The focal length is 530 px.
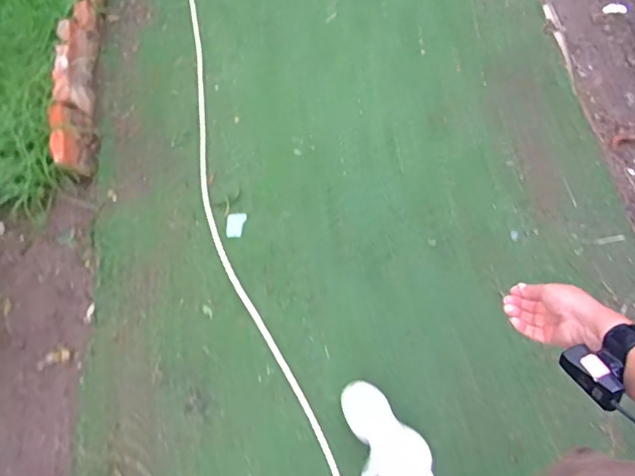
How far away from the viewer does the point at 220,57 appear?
1.870 meters

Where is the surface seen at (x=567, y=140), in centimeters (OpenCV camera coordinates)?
(80.2, -31.2, 159.3)

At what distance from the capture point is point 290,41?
73.16 inches

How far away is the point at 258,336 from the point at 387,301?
1.239 ft

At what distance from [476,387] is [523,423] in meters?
0.145

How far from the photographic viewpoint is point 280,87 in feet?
5.894

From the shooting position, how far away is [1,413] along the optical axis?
1.548 m

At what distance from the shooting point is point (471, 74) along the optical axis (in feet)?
5.640

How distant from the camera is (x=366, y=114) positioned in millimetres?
1719

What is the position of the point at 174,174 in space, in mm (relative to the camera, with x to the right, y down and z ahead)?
(-445, -203, 1738)

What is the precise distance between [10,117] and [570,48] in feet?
5.923

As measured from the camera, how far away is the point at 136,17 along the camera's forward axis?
1.978m

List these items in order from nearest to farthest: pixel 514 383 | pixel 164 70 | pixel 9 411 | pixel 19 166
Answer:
pixel 514 383
pixel 9 411
pixel 19 166
pixel 164 70

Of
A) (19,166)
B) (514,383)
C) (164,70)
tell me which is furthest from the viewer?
(164,70)

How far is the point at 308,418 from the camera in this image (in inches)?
55.92

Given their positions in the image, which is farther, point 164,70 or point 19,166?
point 164,70

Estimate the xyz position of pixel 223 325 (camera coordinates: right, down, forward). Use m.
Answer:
(-0.256, 0.244, 1.547)

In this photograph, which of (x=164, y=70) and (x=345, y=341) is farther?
(x=164, y=70)

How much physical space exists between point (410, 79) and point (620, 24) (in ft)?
2.484

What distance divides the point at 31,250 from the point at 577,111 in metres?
1.761

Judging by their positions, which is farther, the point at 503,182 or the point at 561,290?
the point at 503,182

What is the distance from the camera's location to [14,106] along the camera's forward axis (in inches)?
68.07

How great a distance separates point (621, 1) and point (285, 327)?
1.590 m
